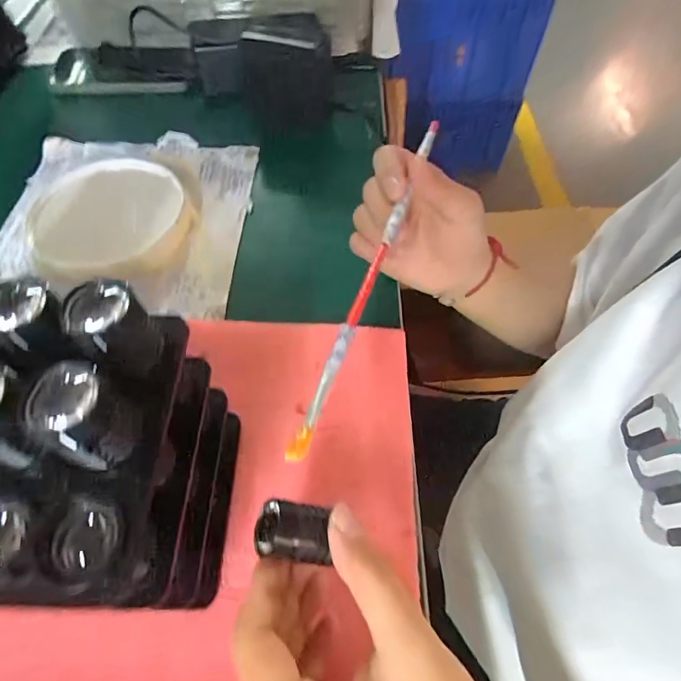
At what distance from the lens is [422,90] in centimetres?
125.9

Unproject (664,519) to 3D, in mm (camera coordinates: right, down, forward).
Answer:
(155, 86, 210)

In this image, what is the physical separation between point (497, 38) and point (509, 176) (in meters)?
0.57

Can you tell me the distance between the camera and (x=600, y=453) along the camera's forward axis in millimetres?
252

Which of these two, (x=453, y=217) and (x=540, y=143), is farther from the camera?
(x=540, y=143)

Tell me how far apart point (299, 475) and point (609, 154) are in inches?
86.65

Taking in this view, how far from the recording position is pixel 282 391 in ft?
0.89

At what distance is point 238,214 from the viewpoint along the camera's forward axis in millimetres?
367

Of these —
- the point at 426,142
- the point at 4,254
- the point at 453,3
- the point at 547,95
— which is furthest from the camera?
the point at 547,95

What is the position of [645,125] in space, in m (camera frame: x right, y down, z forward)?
(1.295, -0.914, 1.861)

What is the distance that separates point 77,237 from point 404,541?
0.990 feet

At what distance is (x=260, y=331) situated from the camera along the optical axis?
28.7cm

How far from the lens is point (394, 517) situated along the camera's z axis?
23.2 cm

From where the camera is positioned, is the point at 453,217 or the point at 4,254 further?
the point at 4,254

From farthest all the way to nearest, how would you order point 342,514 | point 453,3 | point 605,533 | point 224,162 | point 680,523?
point 453,3, point 224,162, point 605,533, point 680,523, point 342,514

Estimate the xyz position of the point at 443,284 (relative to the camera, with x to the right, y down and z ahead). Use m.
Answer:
(0.075, -0.041, 0.319)

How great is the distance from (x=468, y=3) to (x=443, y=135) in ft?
1.37

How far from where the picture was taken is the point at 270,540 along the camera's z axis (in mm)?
174

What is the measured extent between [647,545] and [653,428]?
57 millimetres

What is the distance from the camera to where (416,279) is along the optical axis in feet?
1.03

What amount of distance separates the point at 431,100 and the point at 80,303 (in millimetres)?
1420

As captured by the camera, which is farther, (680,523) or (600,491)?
(600,491)

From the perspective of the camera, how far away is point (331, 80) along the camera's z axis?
471 millimetres
